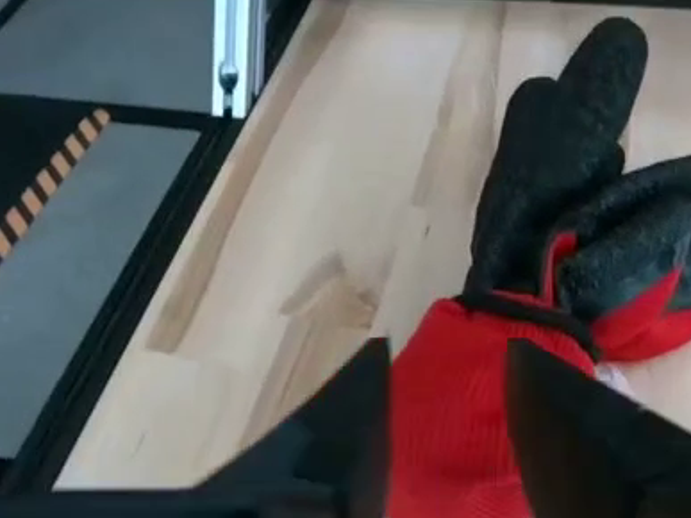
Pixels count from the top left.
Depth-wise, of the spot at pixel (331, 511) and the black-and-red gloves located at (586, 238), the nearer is the spot at pixel (331, 511).
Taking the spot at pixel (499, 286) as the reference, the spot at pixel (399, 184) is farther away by 3.4 inches.
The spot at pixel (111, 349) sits 9.6 inches from the camera.
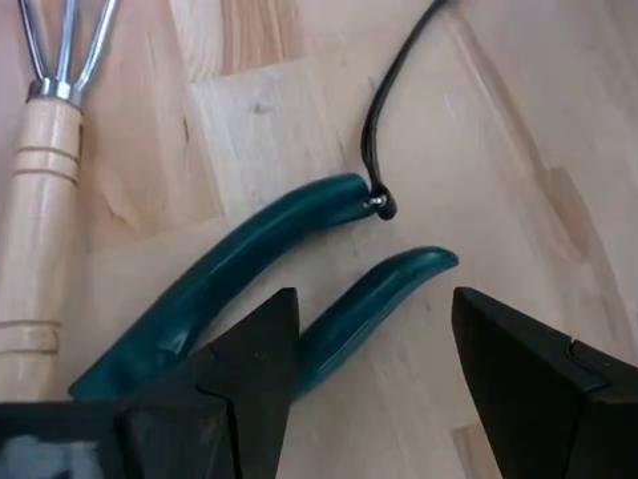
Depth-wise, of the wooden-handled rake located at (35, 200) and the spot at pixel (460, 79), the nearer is the wooden-handled rake located at (35, 200).
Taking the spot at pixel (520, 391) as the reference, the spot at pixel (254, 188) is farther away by 2.5 inches.
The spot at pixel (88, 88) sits 5.8 inches from the camera.
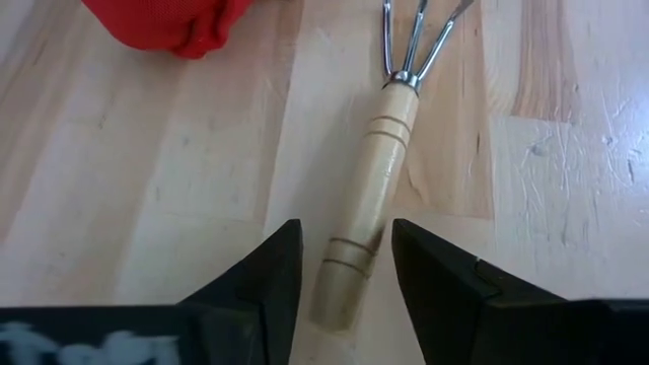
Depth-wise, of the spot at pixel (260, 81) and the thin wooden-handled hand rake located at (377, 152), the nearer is the thin wooden-handled hand rake located at (377, 152).
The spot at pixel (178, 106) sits 5.4 inches from the camera.
